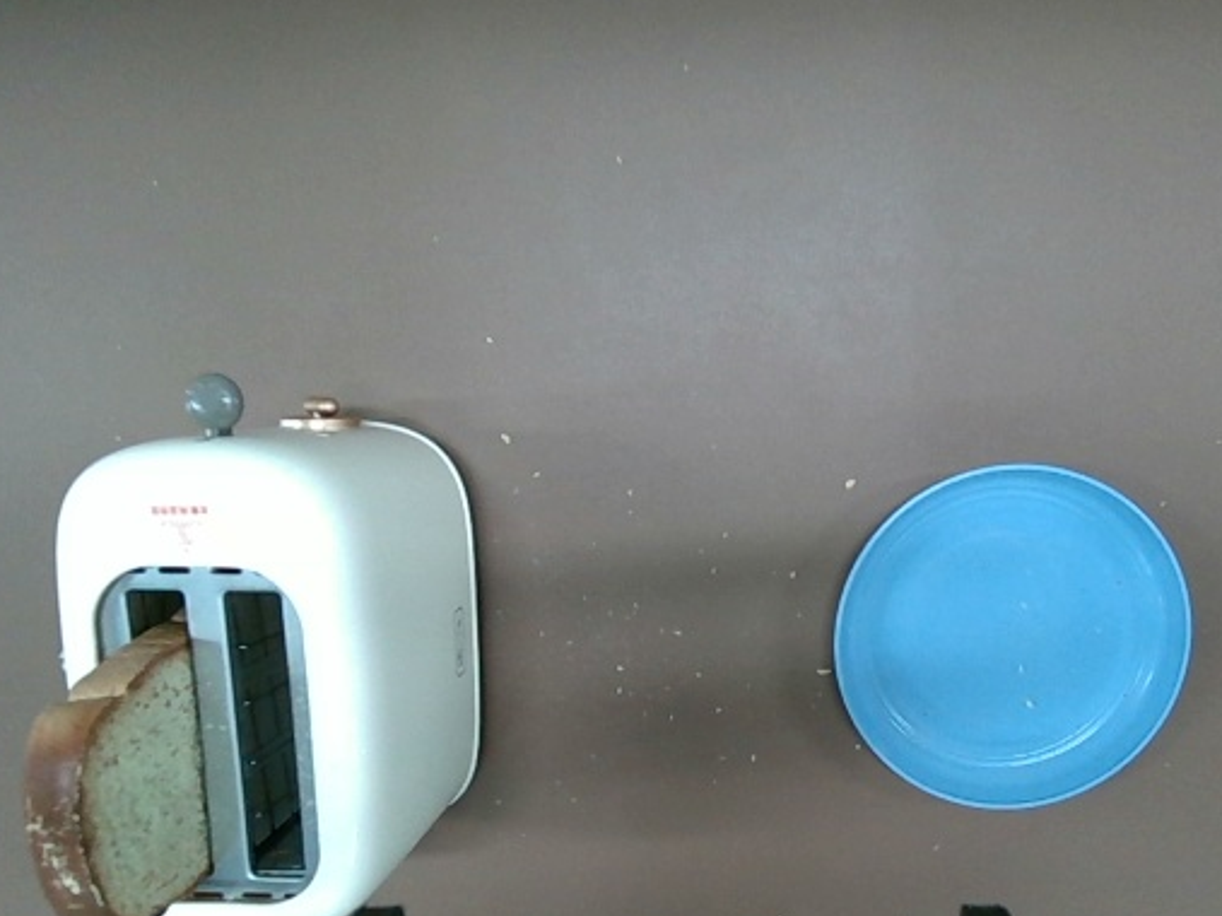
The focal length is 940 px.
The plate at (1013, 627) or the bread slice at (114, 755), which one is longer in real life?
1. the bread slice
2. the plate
2
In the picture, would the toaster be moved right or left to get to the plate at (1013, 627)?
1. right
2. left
1
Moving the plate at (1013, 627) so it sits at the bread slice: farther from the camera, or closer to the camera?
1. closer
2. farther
1
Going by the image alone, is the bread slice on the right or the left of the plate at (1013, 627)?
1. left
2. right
1
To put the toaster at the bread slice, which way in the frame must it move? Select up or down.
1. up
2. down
2
